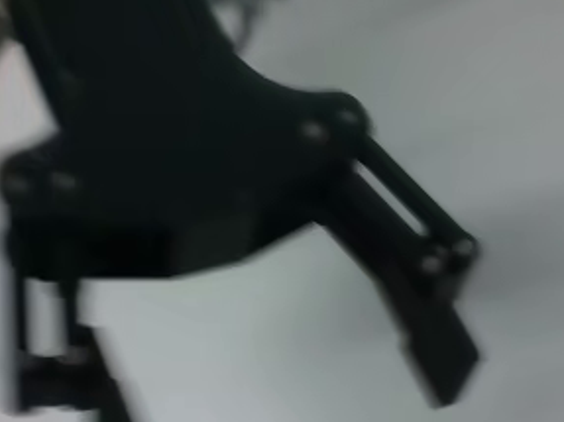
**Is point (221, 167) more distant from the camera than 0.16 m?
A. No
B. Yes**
B.

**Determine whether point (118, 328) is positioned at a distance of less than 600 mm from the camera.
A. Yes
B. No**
A.

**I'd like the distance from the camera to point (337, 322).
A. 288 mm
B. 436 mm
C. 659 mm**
B.

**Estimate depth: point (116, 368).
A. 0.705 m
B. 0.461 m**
B.

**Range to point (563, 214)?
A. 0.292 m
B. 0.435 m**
B.

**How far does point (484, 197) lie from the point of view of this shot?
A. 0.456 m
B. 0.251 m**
A.

